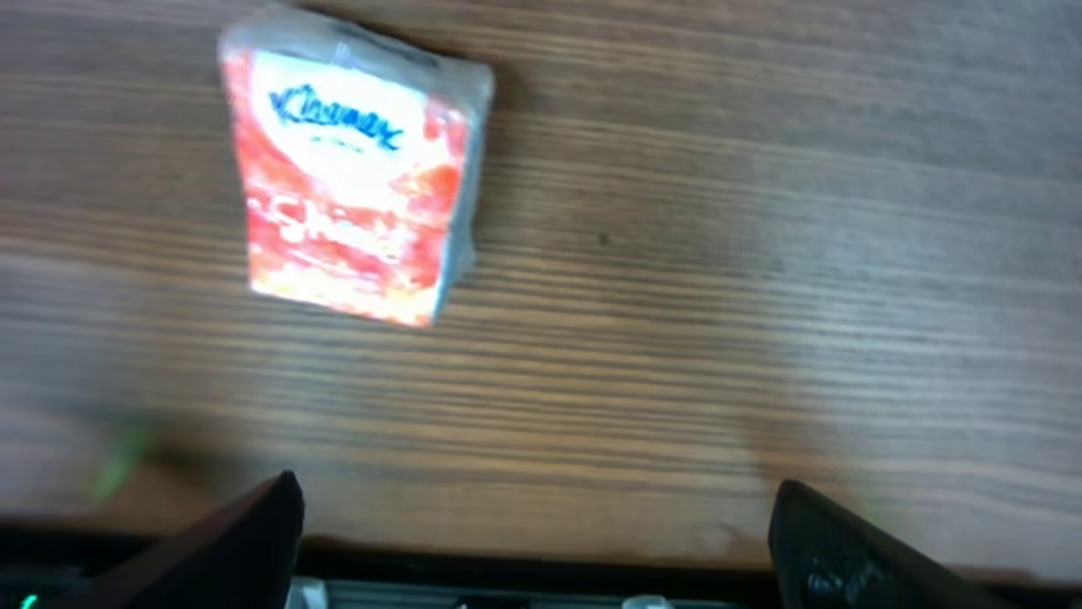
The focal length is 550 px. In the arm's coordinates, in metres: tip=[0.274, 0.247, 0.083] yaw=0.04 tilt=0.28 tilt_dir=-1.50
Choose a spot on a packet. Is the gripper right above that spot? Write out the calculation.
Packet: pixel (359, 109)
Where the gripper would land: (535, 214)
Offset right in the picture: about -0.037 m
Offset up in the picture: about 0.045 m
Picture right, in the arm's axes = (cos(yaw), sin(yaw)) = (cos(0.04), sin(0.04)) = (0.999, 0.040)
Picture up, in the arm's axes = (-sin(yaw), cos(yaw)) = (-0.040, 0.999)
Move = offset right * picture right + offset up * picture up = -0.037 * (0.999, 0.040) + 0.045 * (-0.040, 0.999) = (-0.039, 0.043) m
Goal = tip + move = (0.274, 0.247) + (-0.039, 0.043) = (0.235, 0.290) m
Distance to move = sqrt((-0.039)^2 + 0.043^2) = 0.058 m
Lined up (within 0.02 m)? 0.058 >= 0.02, so no
